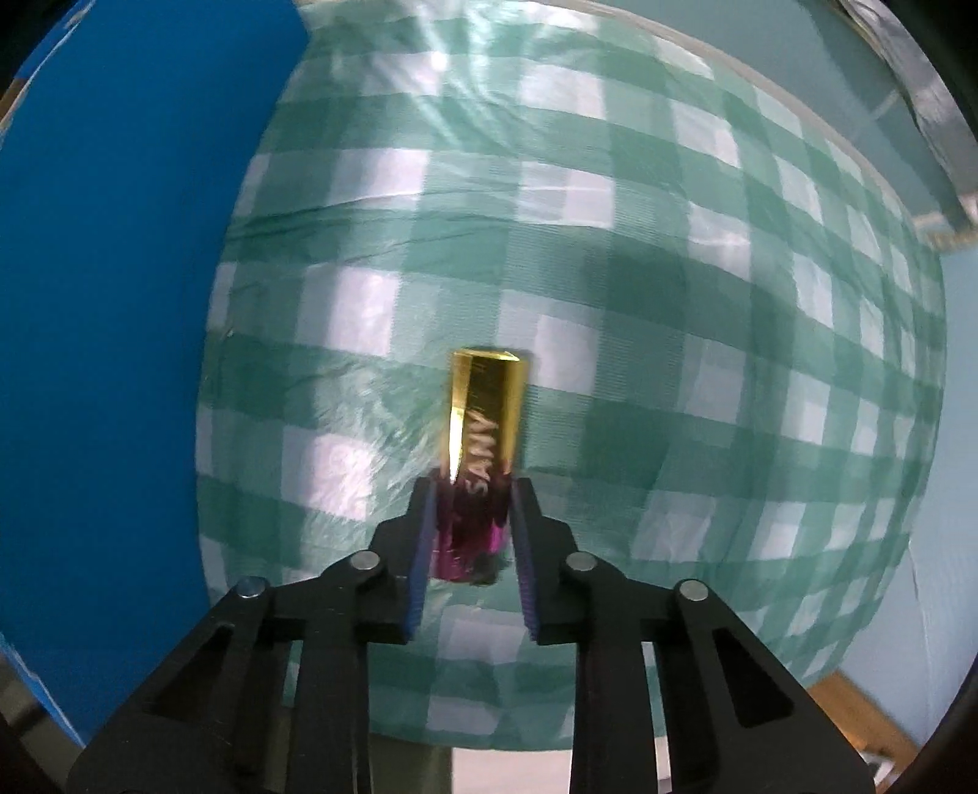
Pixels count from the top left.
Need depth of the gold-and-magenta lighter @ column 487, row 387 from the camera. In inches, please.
4 in
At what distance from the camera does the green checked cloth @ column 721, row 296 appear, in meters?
0.12 m
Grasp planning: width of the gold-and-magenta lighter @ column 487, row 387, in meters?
0.02 m
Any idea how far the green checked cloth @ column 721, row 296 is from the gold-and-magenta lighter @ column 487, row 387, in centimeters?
10 cm
